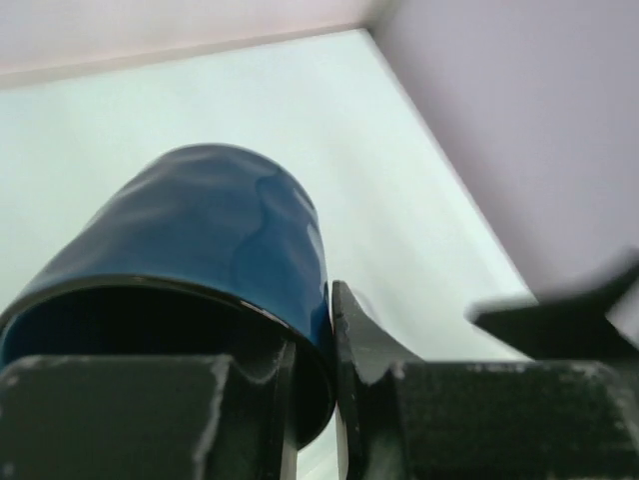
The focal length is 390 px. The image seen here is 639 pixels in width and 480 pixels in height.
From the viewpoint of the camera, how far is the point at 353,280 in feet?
1.801

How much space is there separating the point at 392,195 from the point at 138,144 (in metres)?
0.377

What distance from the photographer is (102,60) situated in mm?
504

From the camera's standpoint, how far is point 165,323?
0.462 feet

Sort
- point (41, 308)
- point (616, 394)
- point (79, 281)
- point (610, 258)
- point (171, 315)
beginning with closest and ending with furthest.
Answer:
point (616, 394) → point (79, 281) → point (41, 308) → point (171, 315) → point (610, 258)

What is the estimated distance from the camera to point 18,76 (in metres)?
0.463

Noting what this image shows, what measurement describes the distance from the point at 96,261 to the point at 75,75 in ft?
1.777

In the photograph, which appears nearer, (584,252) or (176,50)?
(176,50)

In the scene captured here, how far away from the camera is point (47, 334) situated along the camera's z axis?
10.5cm

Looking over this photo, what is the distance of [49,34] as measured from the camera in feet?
1.437

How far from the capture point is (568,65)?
1.805 ft

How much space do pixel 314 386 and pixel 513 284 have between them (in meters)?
0.649

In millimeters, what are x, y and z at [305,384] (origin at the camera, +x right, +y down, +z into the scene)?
(-5, 38, 105)

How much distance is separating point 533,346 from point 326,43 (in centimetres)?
62.3

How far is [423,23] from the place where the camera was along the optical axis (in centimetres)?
70.2

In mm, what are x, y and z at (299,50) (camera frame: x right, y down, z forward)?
(-41, -330, 666)

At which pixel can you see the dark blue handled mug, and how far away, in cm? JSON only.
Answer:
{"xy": [200, 240], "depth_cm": 9.2}

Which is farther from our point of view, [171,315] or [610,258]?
[610,258]
